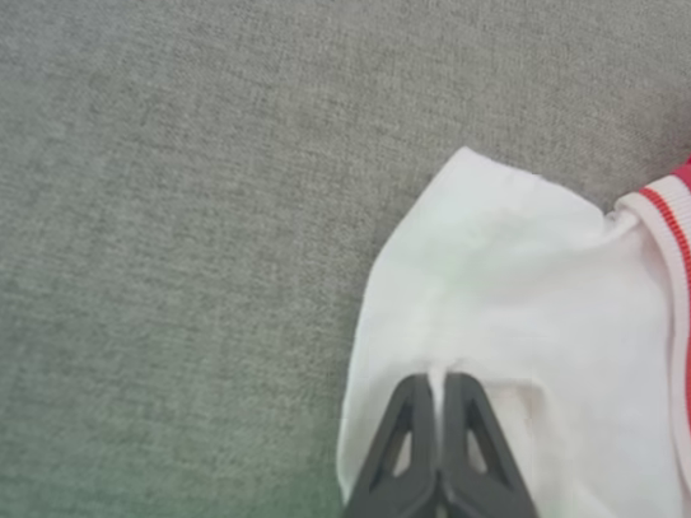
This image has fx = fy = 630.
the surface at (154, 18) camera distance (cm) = 14.2
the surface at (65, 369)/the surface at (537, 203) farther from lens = surface at (537, 203)
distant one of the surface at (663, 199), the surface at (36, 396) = surface at (663, 199)
